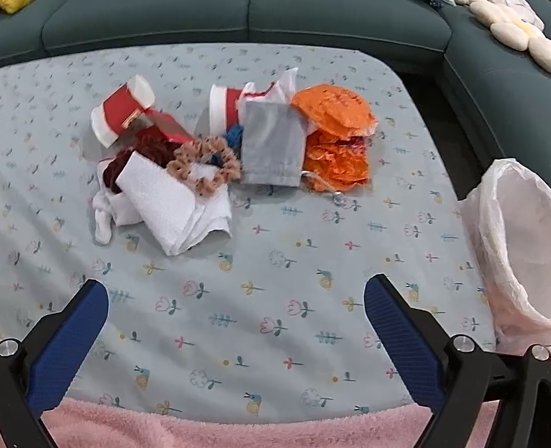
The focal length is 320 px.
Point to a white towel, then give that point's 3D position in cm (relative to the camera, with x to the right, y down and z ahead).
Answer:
[171, 207], at (-9.9, -1.5, 29.1)

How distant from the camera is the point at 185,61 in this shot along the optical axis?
1.547 ft

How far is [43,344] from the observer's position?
6.7cm

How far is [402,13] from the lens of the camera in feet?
2.629

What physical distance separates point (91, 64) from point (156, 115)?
0.263 meters

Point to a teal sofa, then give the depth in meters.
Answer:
(248, 16), 0.782 meters

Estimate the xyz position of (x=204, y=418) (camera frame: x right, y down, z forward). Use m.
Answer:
(-0.053, 0.166, 0.228)

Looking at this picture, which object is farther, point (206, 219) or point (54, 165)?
point (54, 165)

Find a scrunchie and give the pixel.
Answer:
[202, 161]

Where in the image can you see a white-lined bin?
(527, 243)

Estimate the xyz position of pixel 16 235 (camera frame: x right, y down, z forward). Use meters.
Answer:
(-0.299, 0.023, 0.282)

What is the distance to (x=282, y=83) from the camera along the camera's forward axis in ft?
1.210

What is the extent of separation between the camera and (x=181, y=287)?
0.285m

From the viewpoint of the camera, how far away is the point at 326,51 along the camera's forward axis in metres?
0.519

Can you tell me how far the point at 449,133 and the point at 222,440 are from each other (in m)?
1.261

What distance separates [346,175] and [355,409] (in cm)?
25.1

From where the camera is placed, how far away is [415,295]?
0.993 ft

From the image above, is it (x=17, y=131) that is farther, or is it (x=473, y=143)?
(x=473, y=143)

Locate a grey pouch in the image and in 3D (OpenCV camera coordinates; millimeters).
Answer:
(271, 148), at (-3, -82, 339)

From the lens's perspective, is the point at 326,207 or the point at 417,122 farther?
the point at 417,122

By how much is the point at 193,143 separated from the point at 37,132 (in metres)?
0.272

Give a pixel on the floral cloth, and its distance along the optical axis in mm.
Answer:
[233,316], 278 mm

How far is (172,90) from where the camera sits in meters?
0.429
